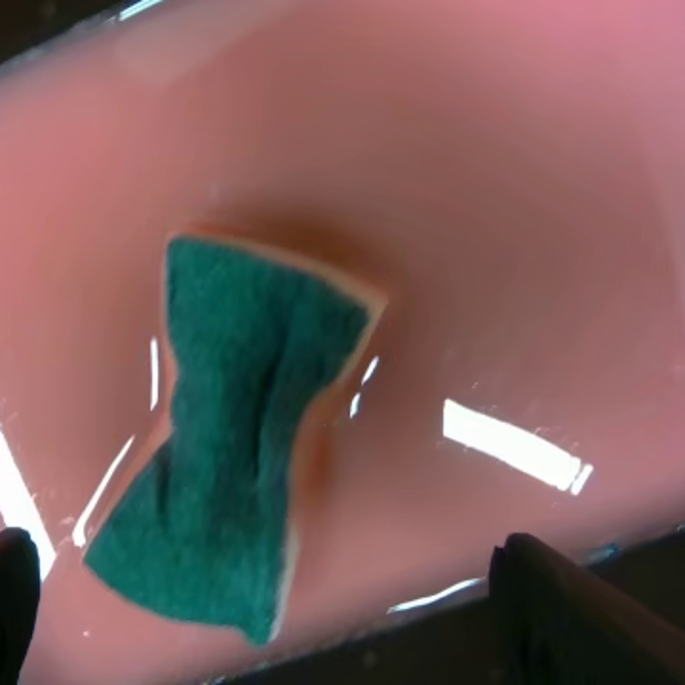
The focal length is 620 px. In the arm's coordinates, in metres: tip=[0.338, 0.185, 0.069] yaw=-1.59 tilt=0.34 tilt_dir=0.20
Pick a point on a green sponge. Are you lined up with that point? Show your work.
Green sponge: at (267, 330)
Going straight down, the gripper lands at: (276, 466)
Offset right in the picture: about -0.002 m
Offset up in the picture: about 0.032 m
Picture right, in the arm's axes = (cos(yaw), sin(yaw)) = (cos(-1.59), sin(-1.59)) = (-0.019, -1.000)
Picture up, in the arm's axes = (-sin(yaw), cos(yaw)) = (1.000, -0.019)
Move = offset right * picture right + offset up * picture up = -0.002 * (-0.019, -1.000) + 0.032 * (1.000, -0.019) = (0.032, 0.001) m
New position = tip + move = (0.338, 0.185) + (0.032, 0.001) = (0.370, 0.186) m
Distance to move = sqrt(0.032^2 + 0.001^2) = 0.032 m
Lined up (within 0.02 m)? 0.032 >= 0.02, so no
